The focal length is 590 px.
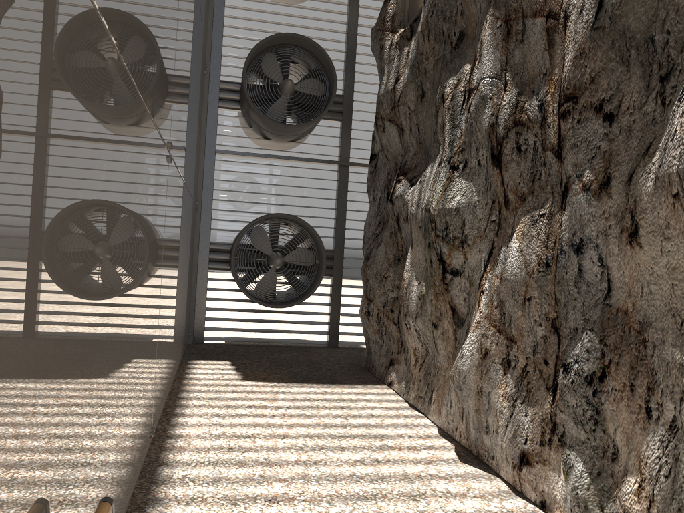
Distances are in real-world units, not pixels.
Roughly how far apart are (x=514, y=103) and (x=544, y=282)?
1.63 m

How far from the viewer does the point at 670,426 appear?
10.6 feet

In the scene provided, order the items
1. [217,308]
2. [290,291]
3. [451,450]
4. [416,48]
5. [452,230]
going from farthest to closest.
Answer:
[217,308]
[290,291]
[416,48]
[452,230]
[451,450]

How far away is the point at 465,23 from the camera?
6.58 m

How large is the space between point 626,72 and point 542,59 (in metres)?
1.11

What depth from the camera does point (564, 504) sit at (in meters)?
3.99

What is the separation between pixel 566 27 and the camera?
4.34m

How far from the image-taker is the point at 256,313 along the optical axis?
11.4 meters

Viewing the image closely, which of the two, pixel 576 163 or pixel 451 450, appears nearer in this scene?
pixel 576 163

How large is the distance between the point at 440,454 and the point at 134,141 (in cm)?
390

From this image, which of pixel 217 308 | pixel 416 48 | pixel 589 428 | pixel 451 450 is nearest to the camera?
pixel 589 428

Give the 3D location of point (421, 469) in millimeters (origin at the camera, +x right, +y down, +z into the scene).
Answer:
(665, 1792, 4973)

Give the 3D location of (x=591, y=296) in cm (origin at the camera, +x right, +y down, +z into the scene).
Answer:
(167, 27, 397)

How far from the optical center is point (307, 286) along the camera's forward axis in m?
10.7

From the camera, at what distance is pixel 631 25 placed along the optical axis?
3590 mm

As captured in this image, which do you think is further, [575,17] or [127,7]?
[575,17]

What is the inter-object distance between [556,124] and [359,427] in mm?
3552

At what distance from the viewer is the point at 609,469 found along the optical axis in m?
3.73

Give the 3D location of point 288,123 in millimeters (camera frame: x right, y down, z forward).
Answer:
(-1028, -2579, 11466)

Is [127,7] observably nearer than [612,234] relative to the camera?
Yes

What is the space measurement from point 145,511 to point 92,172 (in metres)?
2.65

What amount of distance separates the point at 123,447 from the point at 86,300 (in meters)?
1.52

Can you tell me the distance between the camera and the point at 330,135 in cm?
1146
